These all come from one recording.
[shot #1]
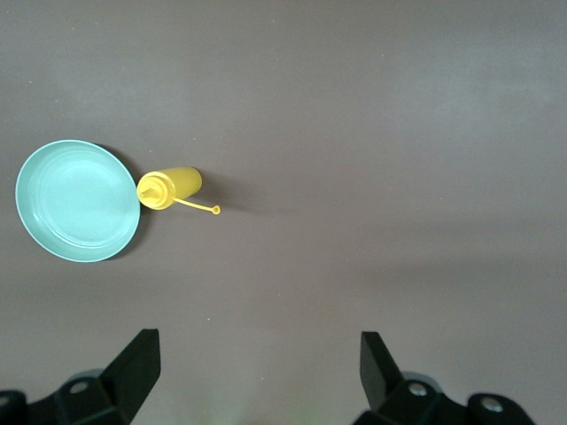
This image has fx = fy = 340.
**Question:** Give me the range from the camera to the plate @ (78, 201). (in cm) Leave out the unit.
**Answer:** 56.3

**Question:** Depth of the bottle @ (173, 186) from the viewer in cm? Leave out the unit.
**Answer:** 42.6

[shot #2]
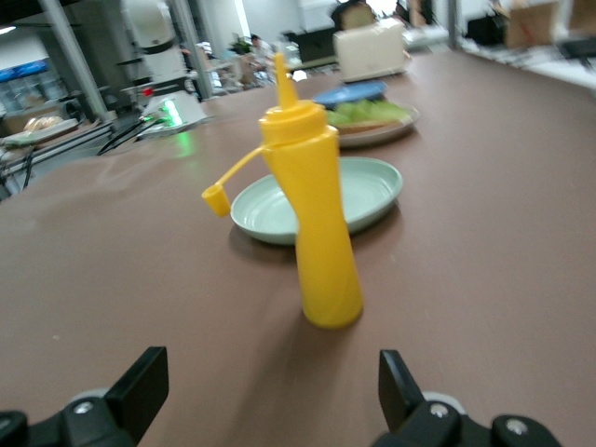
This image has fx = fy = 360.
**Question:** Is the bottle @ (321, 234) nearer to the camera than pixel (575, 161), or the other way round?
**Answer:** bottle @ (321, 234)

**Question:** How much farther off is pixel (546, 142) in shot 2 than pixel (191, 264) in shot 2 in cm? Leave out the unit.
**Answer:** 8.7

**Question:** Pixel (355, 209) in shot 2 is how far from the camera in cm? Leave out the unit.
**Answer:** 39.4

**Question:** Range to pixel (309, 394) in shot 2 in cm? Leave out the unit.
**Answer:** 20.9

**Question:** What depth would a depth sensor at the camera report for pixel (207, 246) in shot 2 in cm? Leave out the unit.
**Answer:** 40.4

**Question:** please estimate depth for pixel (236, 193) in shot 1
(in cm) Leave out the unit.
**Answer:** 56.0

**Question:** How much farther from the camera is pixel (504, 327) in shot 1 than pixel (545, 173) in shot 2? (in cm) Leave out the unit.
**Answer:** 21.2

